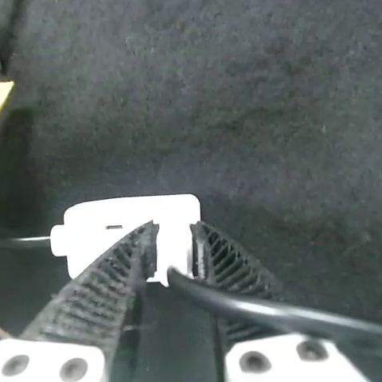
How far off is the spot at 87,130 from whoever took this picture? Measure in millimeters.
143 mm
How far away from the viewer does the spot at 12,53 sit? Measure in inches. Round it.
6 in
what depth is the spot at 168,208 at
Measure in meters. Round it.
0.13 m
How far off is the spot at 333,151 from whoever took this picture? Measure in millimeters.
129 mm
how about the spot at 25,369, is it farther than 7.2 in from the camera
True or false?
false
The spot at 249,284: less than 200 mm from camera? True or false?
true
